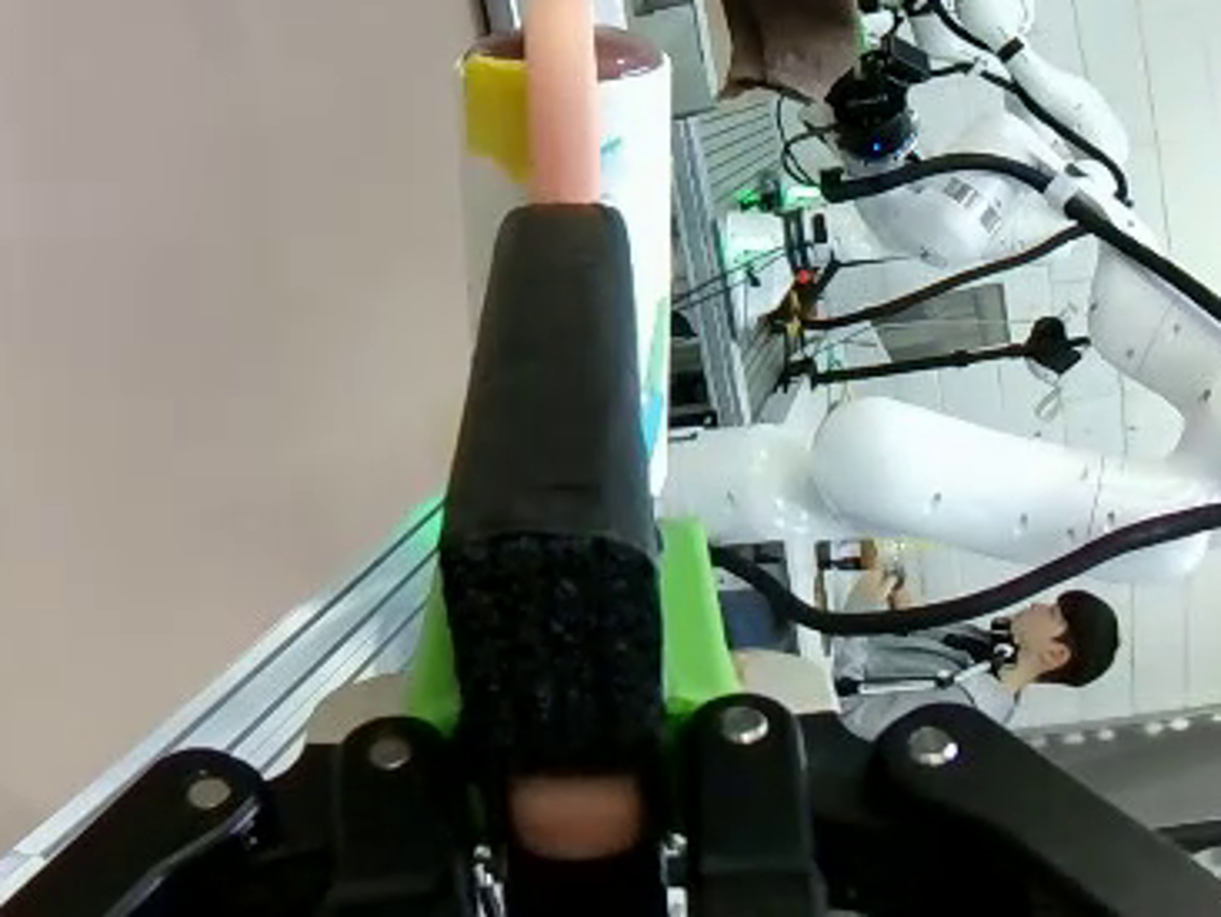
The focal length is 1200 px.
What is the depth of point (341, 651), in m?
0.565
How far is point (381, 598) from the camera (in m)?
0.608
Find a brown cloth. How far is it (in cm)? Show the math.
Location: (788, 1)
Edges: (729, 25), (859, 21)
Size in the image = sqrt((859 - 729)^2 + (25 - 21)^2) = 130 px
True size: about 11.6 cm
Distance from the camera = focal length * true size / size in the image = 1200 * 11.6 / 130 = 107.1 cm
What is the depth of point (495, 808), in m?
0.110
